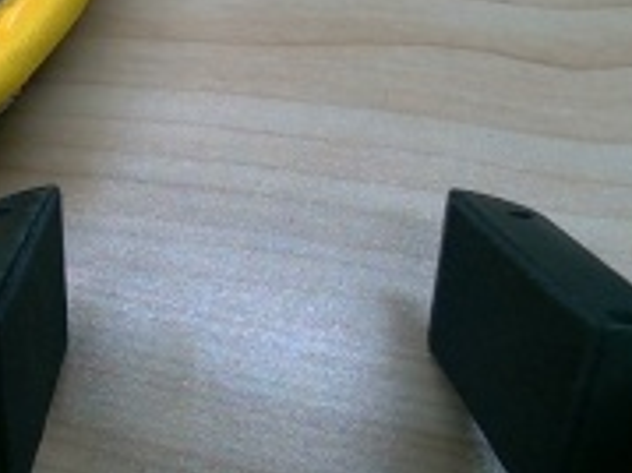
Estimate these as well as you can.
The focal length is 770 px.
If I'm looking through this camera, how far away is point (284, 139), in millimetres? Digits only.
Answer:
125
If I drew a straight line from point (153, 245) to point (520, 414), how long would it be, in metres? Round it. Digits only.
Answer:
0.06
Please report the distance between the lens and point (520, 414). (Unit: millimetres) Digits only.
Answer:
83
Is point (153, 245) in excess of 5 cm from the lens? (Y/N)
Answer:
Y
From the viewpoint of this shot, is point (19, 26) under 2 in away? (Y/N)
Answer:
N
